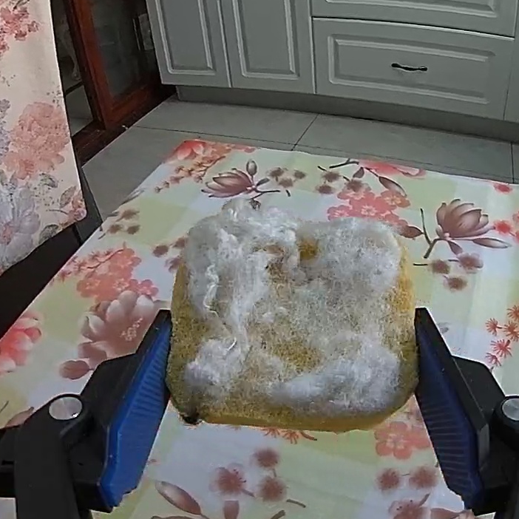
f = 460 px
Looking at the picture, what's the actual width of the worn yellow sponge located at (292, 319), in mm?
I'd say 55 mm.
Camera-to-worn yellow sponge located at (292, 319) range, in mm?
About 97 mm from the camera.
